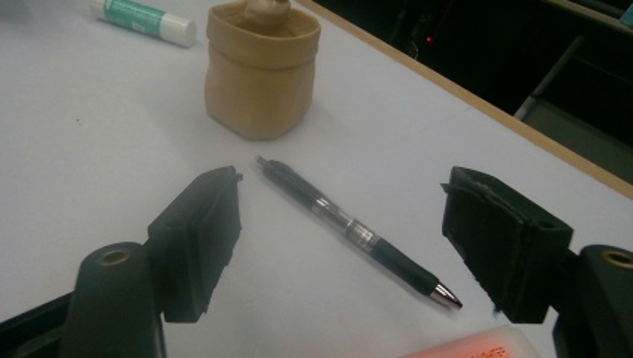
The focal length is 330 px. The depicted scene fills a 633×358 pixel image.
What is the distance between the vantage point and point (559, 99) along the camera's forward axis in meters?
1.365

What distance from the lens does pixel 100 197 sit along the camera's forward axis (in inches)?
6.84

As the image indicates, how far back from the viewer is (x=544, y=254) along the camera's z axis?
6.7cm

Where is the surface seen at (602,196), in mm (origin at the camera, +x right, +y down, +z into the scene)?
(270, 16, 304)

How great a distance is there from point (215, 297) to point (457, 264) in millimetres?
142

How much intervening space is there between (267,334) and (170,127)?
6.26 inches

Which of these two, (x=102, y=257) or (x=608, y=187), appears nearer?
(x=102, y=257)

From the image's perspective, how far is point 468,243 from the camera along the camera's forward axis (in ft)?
0.289

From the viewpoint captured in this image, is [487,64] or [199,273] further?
[487,64]

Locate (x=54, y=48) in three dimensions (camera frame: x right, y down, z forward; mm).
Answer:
(-216, -108, 266)

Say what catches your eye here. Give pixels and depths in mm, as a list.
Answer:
- tan cup (262,69): 200 mm
- black pen (359,231): 189 mm

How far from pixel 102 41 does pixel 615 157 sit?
1.737m

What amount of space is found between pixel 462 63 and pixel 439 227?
5.635 ft

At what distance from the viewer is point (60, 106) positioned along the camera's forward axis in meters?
0.218

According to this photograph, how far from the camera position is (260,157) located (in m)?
0.217

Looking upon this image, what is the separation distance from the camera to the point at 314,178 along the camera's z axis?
22.6 centimetres

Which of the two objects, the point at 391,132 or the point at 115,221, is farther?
the point at 391,132

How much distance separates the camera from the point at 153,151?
20.8 centimetres
